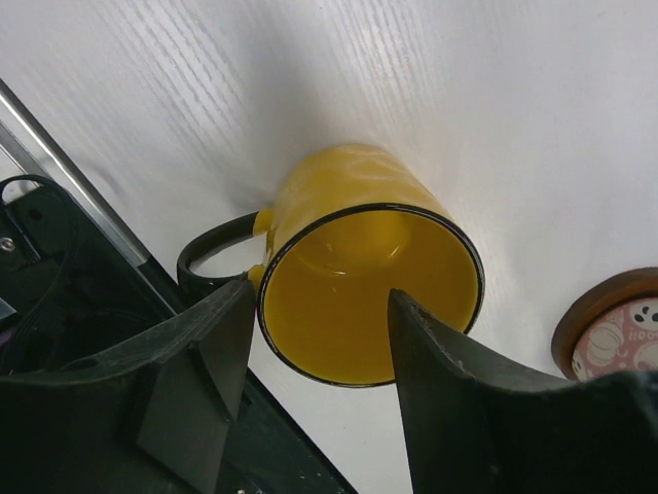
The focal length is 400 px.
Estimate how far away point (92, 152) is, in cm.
19.8
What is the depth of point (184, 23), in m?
0.17
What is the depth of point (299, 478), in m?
0.36
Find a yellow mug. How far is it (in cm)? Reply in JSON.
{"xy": [355, 231], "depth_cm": 23.0}
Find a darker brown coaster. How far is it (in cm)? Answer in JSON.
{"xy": [638, 283], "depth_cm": 26.3}
